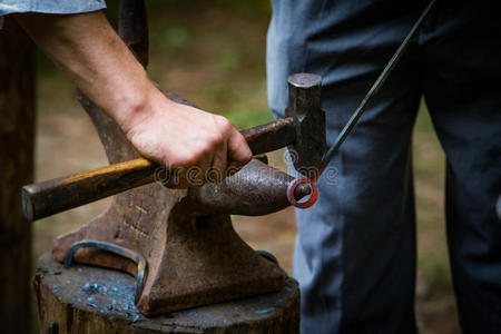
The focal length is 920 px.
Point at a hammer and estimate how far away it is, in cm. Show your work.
Position in the image: (145, 169)
Opposite edges: (22, 207), (323, 116)
Apparent size = √((323 − 22)² + (207 − 116)²) = 314 px
Real size ≈ 36.8 cm
Depth = focal length × real size ÷ apparent size = 920 × 36.8 ÷ 314 = 107.8 cm
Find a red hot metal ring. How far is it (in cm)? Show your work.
Position in the image: (294, 188)
Opposite edges: (290, 184), (314, 203)
Apparent size = √((314 − 290)² + (203 − 184)²) = 31 px
Real size ≈ 3.5 cm
Depth = focal length × real size ÷ apparent size = 920 × 3.5 ÷ 31 = 103.9 cm
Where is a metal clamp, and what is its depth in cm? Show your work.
Position in the image: (117, 252)
Opposite edges: (72, 244), (147, 273)
Apparent size = √((147 − 72)² + (273 − 244)²) = 80 px
Real size ≈ 10.3 cm
Depth = focal length × real size ÷ apparent size = 920 × 10.3 ÷ 80 = 118.5 cm
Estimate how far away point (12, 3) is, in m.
0.972
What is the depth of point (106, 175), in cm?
98.2
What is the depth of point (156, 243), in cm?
118.4
